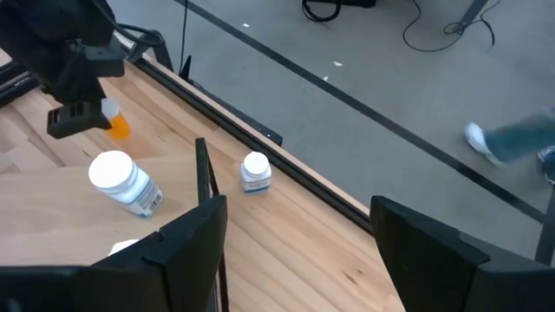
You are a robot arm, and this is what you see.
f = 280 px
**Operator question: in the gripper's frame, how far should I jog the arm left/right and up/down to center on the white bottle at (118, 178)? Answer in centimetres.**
It's 15.6 cm to the left and 5.3 cm down.

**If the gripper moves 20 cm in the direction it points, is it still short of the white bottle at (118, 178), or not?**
No

